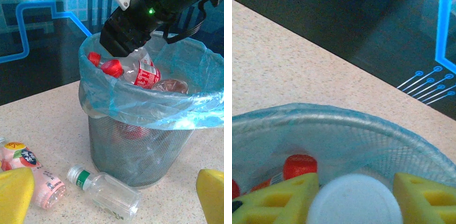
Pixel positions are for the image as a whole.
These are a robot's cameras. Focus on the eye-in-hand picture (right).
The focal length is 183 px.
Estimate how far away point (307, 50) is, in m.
0.426
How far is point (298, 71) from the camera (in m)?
0.400
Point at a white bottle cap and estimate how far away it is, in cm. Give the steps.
Position in the image: (353, 200)
Edges: (314, 198), (395, 198)
Span in pixels = 395 - 314 = 81 px
Actual span ≈ 3.1 cm
Depth = focal length × actual span / span in pixels = 183 × 3.1 / 81 = 7.0 cm
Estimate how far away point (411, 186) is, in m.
0.075
